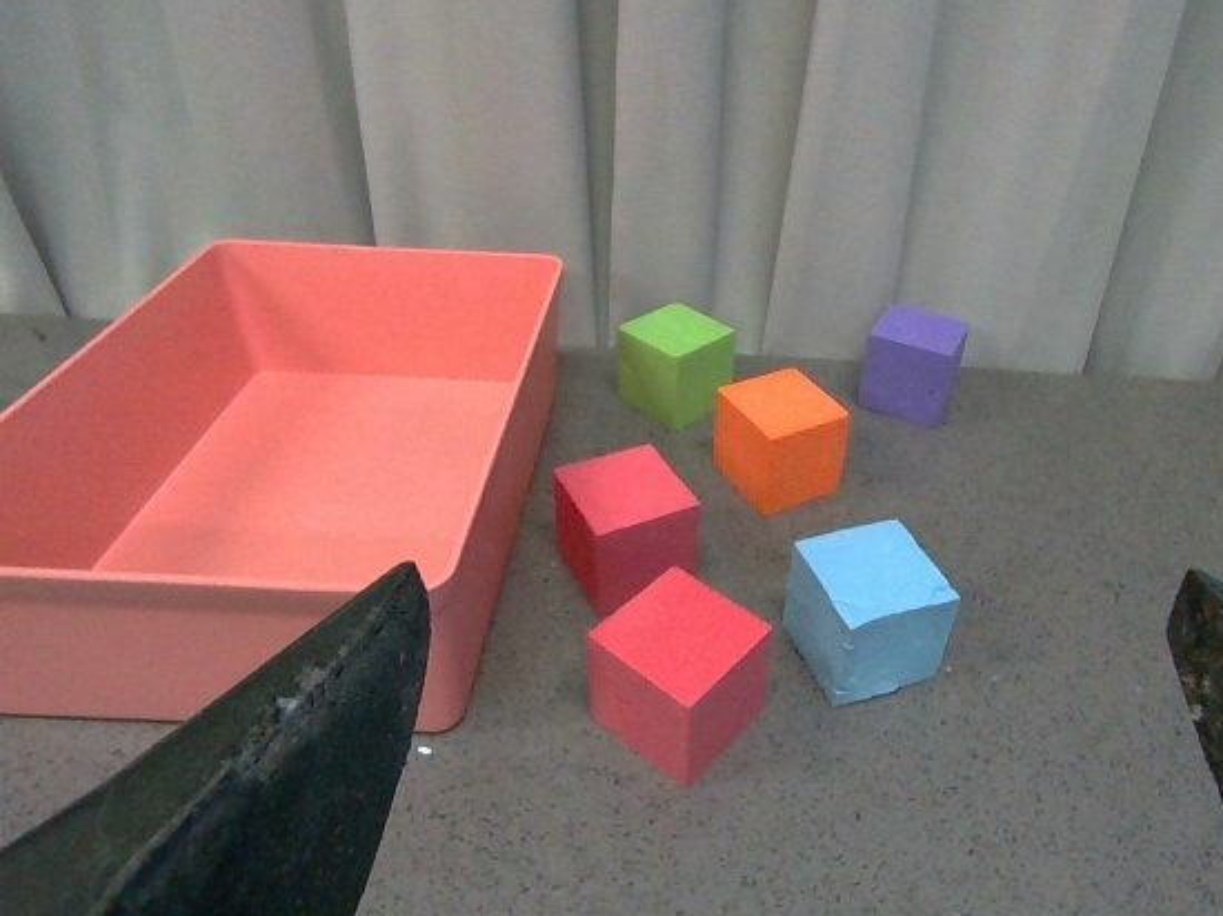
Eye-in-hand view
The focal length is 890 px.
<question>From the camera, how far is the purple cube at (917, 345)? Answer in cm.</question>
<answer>approx. 62.7 cm</answer>
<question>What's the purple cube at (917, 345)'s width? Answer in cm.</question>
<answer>approx. 6.8 cm</answer>
